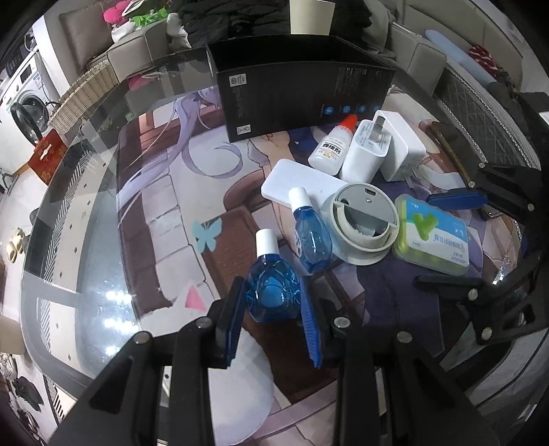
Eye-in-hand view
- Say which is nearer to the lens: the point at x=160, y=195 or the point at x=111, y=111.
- the point at x=160, y=195
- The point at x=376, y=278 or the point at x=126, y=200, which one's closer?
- the point at x=376, y=278
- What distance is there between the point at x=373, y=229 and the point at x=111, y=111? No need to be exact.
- 44 cm
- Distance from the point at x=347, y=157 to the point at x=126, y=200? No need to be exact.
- 19 cm
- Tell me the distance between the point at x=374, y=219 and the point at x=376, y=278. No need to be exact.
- 4 cm
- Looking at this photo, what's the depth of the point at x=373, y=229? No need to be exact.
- 13 cm
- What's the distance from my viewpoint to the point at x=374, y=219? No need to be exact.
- 12 cm
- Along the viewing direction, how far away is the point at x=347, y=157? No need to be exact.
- 14 cm
